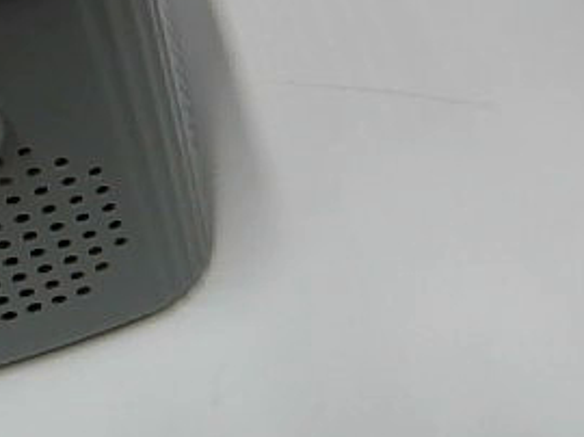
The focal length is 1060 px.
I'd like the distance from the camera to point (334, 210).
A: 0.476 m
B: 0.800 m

A

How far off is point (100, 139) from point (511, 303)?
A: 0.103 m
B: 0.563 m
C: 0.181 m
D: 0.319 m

C

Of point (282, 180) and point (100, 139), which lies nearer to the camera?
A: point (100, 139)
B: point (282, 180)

A

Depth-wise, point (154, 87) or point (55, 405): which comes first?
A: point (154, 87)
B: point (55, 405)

A

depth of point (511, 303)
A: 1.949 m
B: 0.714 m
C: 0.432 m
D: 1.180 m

C

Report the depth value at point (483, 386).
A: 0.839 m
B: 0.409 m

B

